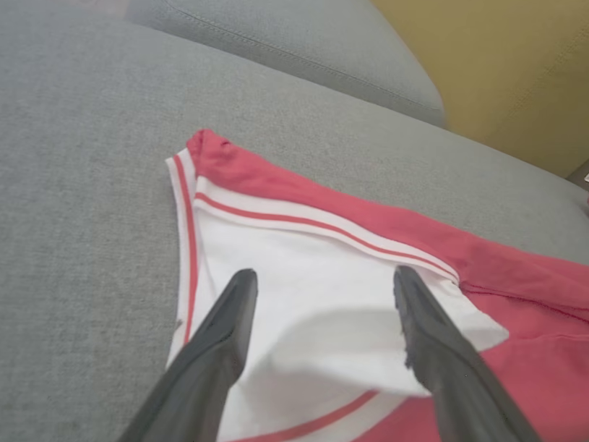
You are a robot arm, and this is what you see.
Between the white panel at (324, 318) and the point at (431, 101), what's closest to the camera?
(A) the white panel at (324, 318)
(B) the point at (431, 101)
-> (A) the white panel at (324, 318)
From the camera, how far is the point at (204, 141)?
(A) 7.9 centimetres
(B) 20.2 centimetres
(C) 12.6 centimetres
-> (B) 20.2 centimetres
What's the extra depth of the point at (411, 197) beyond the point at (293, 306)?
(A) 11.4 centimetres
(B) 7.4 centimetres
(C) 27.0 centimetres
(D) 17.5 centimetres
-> (A) 11.4 centimetres
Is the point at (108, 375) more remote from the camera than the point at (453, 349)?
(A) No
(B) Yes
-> (B) Yes
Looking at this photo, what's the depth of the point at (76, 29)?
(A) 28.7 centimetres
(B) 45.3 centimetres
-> (A) 28.7 centimetres
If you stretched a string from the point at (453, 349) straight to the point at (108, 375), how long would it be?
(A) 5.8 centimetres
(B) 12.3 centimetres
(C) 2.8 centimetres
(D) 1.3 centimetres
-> (B) 12.3 centimetres
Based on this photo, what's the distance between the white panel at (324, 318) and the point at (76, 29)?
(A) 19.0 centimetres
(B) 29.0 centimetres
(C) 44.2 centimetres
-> (B) 29.0 centimetres
